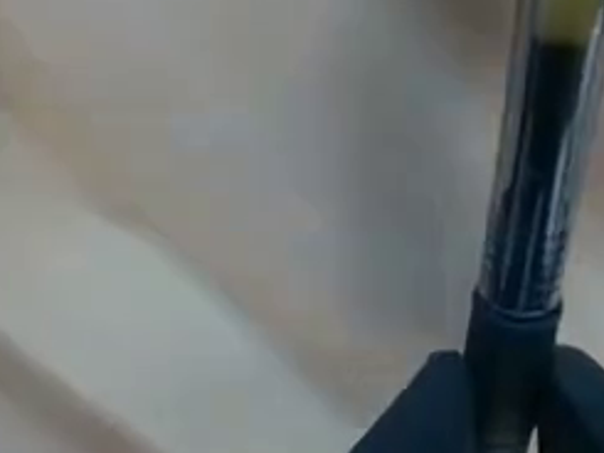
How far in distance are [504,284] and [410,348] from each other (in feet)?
0.13

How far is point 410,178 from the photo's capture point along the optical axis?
0.11m

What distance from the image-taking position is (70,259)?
0.13 metres

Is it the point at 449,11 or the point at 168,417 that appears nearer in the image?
the point at 449,11

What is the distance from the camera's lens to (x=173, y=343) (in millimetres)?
136

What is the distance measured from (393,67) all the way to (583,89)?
3.1 cm

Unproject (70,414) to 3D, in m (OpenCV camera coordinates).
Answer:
(-0.041, 0.034, 0.151)

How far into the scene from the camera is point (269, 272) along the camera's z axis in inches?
4.86

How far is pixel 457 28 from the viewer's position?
0.10m

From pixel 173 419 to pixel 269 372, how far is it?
0.89 inches

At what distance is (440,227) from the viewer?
0.368 ft

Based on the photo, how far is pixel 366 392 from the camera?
5.17 inches

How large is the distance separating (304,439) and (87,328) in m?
0.04

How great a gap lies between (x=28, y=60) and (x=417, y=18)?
0.05 meters

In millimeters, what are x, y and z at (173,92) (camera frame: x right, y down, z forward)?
(-17, -18, 113)

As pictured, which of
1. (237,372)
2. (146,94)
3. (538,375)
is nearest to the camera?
(538,375)

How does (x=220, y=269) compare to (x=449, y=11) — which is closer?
(x=449, y=11)

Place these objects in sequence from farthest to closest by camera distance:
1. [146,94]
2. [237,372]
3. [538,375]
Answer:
[237,372] > [146,94] > [538,375]

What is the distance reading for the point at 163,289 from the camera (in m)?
0.13

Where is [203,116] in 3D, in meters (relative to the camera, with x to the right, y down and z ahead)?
(-0.013, -0.015, 0.113)

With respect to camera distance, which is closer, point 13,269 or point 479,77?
point 479,77

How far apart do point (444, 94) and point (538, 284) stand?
0.03m

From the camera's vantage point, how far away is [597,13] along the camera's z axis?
0.07m
